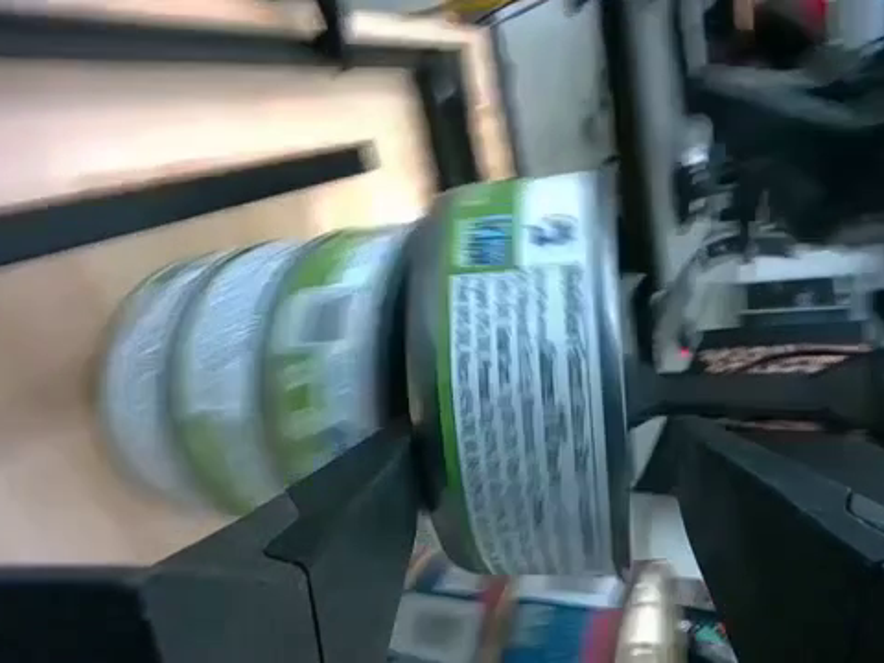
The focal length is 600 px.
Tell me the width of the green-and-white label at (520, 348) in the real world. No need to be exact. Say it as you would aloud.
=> three centimetres
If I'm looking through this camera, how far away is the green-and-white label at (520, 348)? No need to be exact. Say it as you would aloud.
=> ten centimetres
